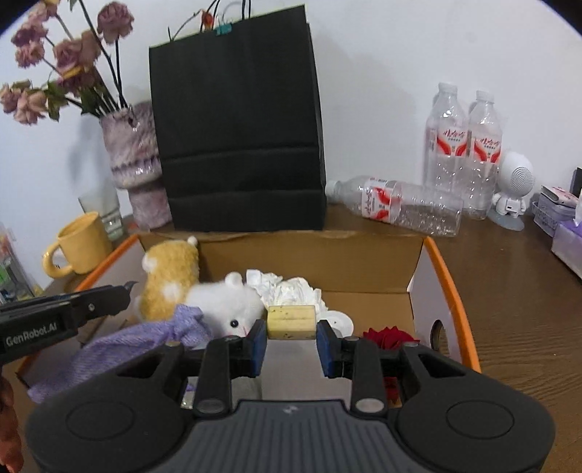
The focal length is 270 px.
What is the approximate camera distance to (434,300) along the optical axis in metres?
0.192

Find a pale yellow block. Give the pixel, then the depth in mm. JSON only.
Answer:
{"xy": [291, 322], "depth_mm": 146}

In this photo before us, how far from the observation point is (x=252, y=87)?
29.9 cm

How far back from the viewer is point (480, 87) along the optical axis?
0.987 feet

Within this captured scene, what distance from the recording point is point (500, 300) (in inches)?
9.29

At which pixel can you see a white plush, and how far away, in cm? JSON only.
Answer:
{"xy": [226, 303], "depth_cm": 21.8}

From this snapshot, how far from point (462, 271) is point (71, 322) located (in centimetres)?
37.2

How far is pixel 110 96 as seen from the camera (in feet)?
1.029

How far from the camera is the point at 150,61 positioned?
282mm

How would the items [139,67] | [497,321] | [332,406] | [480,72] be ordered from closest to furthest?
1. [332,406]
2. [497,321]
3. [480,72]
4. [139,67]

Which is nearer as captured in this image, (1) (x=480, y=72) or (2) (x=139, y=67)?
(1) (x=480, y=72)

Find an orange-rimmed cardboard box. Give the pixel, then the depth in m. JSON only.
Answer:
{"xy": [449, 279], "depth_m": 0.172}

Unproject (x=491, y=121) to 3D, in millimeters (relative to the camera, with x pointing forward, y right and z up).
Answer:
(297, 318, 223)

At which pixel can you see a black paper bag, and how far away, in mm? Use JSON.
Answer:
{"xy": [236, 134], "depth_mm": 339}

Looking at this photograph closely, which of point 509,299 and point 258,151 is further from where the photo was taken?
point 258,151

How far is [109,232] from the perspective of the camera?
43.7 cm

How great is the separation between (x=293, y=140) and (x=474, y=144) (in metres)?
0.286

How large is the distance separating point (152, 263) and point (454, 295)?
0.253m

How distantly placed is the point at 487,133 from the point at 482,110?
0.136 feet

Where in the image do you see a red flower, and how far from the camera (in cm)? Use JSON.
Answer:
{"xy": [387, 336], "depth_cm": 18.5}

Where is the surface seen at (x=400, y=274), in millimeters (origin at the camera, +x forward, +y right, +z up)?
(254, 108, -13)

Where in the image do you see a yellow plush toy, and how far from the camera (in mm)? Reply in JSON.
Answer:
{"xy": [169, 282], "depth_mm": 221}

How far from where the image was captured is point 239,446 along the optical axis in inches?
1.70
